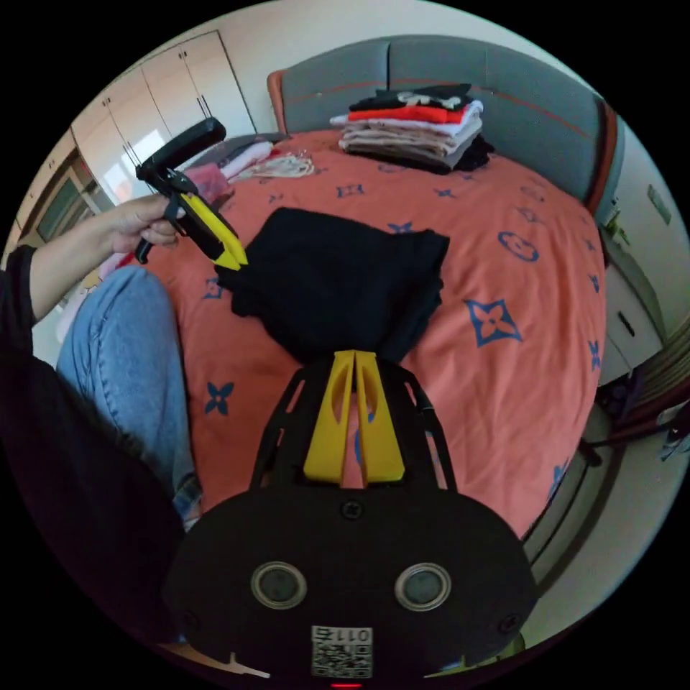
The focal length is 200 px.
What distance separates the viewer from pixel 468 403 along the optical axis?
163 millimetres

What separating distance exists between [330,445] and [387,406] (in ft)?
0.096

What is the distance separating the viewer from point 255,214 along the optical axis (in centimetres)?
38.6

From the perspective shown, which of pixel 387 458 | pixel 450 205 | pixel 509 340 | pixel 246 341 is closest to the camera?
pixel 387 458

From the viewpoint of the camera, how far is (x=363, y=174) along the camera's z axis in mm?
400

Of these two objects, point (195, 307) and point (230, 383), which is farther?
point (195, 307)

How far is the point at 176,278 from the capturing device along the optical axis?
0.335m

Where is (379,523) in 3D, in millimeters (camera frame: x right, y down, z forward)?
(9, 44, 40)

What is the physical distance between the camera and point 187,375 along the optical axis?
0.238 meters

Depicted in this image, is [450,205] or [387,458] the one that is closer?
[387,458]

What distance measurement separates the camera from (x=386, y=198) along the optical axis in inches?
12.93

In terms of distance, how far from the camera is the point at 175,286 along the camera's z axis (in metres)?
0.324

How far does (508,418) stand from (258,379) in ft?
0.852

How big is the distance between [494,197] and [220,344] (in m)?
0.616

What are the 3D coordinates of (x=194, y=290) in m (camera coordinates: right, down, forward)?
(-0.281, -0.112, 0.301)

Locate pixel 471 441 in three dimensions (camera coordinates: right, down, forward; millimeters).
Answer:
(110, 80, 148)

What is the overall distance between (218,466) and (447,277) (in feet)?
1.165

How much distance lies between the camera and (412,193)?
0.328m

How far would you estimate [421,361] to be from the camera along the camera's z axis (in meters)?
0.188

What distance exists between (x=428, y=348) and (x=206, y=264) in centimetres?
42.2

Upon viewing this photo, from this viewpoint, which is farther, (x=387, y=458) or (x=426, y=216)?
(x=426, y=216)

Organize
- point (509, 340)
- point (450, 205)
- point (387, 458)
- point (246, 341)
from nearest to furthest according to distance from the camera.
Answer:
point (387, 458)
point (509, 340)
point (246, 341)
point (450, 205)

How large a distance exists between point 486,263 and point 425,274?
0.113 metres
